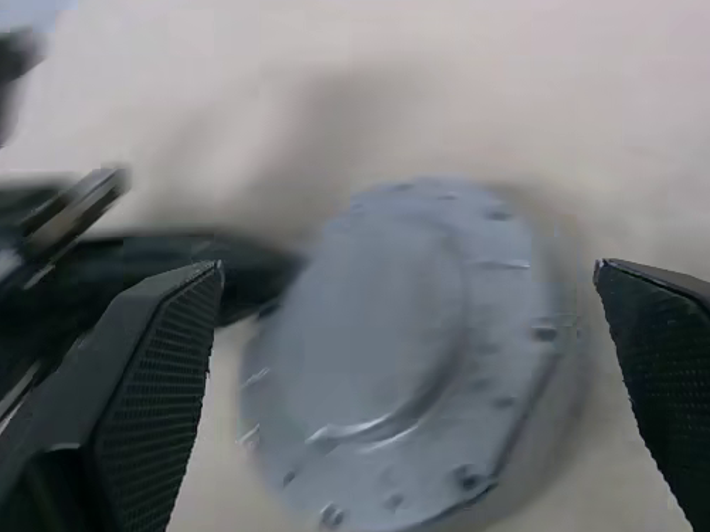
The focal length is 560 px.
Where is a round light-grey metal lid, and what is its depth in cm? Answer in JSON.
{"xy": [398, 369], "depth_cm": 12.7}
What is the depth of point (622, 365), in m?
0.091
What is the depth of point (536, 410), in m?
0.121
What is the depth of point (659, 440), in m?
0.080
